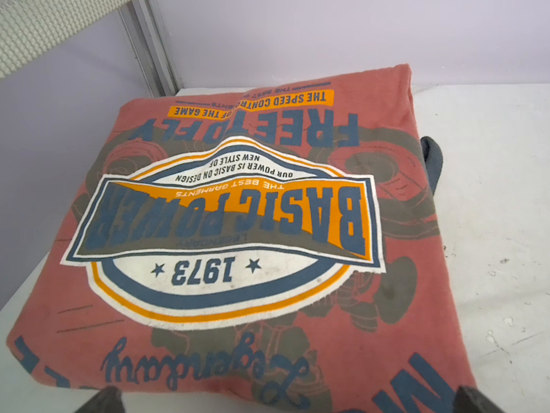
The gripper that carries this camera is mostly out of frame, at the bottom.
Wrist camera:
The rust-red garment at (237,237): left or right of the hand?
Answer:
Left.
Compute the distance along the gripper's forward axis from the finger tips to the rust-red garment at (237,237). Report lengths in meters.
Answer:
Around 0.089 meters.
